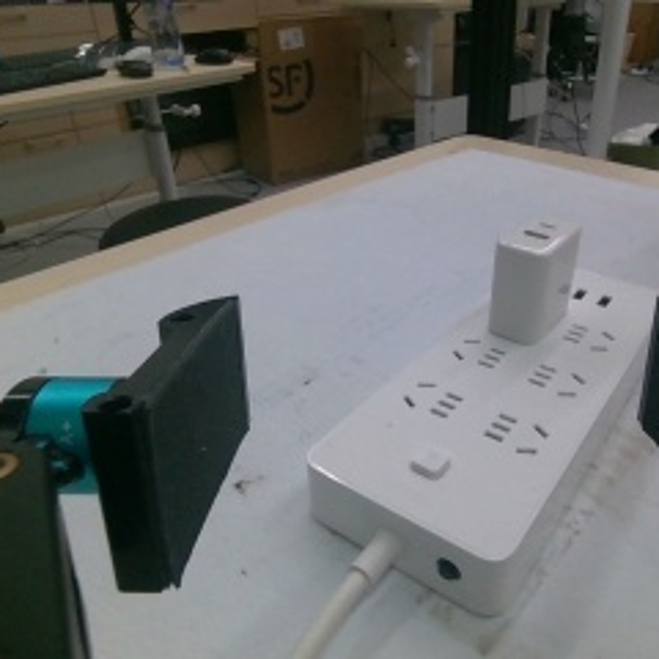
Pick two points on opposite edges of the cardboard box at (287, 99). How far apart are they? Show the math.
Actual size ≈ 58.0 cm
Opposite edges: (237, 101), (361, 98)
Size in pixels = √((361 − 237)² + (101 − 98)²) = 124 px
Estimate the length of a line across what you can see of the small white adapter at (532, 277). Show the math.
Actual size ≈ 5.7 cm
Opposite edges: (523, 341), (540, 224)
Size in pixels = √((540 − 523)² + (341 − 224)²) = 118 px
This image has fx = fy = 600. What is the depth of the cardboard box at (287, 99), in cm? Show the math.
Depth = focal length × actual size / size in pixels = 600 × 58.0 / 124 = 280.6 cm
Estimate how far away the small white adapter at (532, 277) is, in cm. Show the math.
Depth = focal length × actual size / size in pixels = 600 × 5.7 / 118 = 29.0 cm
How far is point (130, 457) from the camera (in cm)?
7.1
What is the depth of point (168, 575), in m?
0.076
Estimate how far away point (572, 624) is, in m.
0.201
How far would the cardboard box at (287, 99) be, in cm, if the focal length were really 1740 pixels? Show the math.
Depth = focal length × actual size / size in pixels = 1740 × 58.0 / 124 = 813.9 cm
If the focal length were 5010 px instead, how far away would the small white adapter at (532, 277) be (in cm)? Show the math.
Depth = focal length × actual size / size in pixels = 5010 × 5.7 / 118 = 242.0 cm
